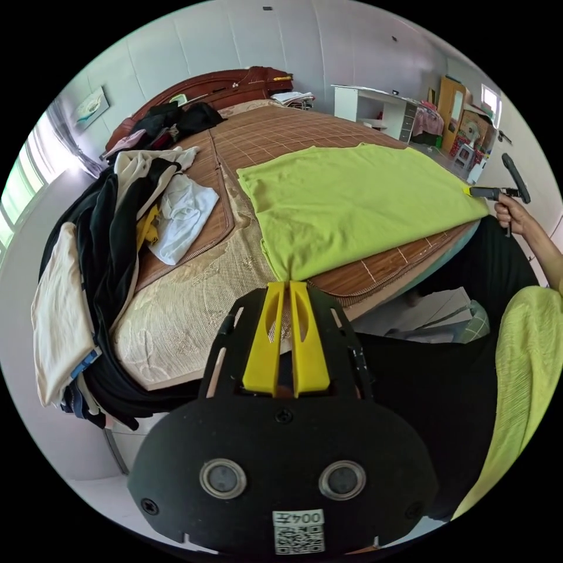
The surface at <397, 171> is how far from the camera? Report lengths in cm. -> From the lens, the surface at <397, 171> is about 30.4 cm away.
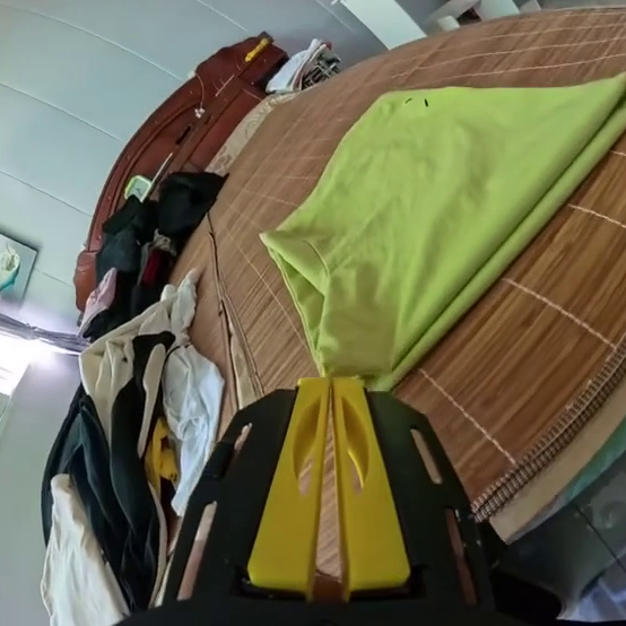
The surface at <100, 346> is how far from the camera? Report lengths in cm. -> From the lens, the surface at <100, 346> is about 64.2 cm away.
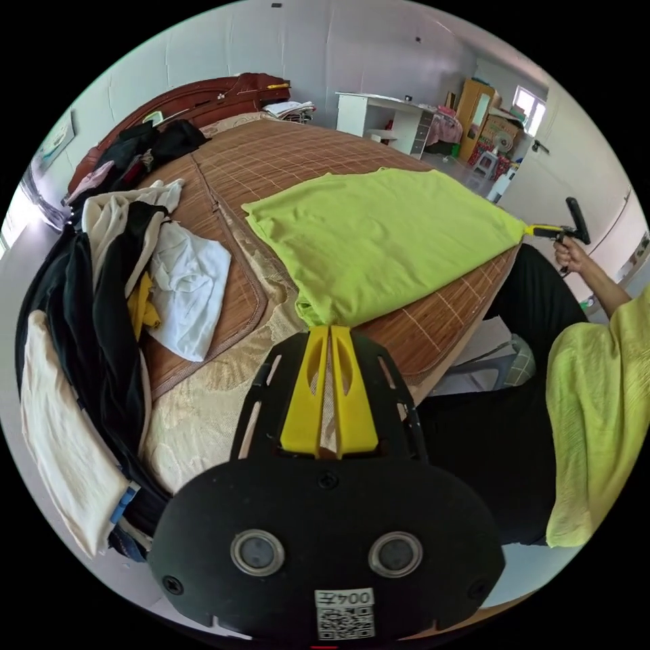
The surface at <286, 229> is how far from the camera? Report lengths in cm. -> From the lens, the surface at <286, 229> is about 31.3 cm away.
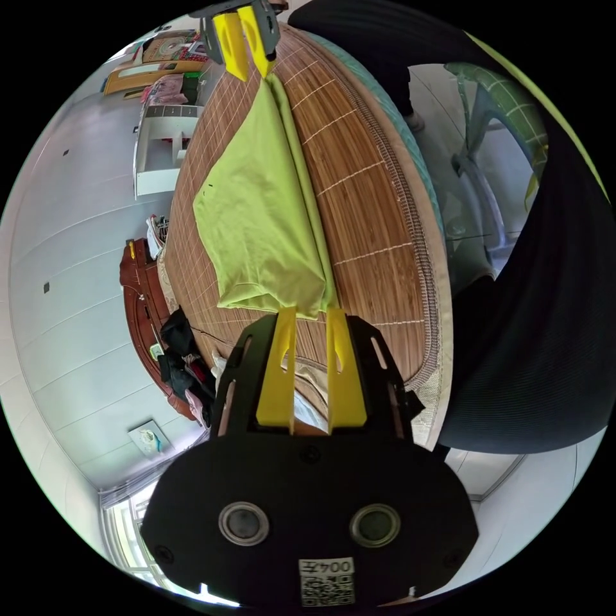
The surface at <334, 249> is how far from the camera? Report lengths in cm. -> From the lens, the surface at <334, 249> is about 17.2 cm away.
